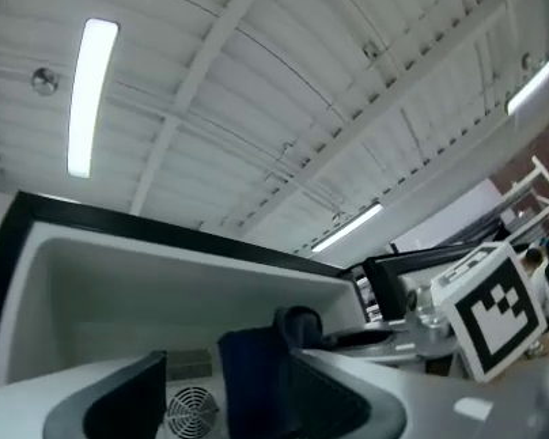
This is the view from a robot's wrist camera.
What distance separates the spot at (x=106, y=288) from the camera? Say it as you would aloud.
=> thirteen centimetres
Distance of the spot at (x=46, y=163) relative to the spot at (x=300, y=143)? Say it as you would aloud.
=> two hundred sixty-three centimetres
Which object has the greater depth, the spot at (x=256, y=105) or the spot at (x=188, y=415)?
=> the spot at (x=256, y=105)
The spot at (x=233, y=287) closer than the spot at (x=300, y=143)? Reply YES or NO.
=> YES
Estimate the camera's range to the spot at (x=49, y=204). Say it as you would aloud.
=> eight centimetres
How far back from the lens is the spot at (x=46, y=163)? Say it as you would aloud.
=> one hundred twenty-eight centimetres
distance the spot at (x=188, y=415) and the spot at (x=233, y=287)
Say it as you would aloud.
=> twenty-two centimetres
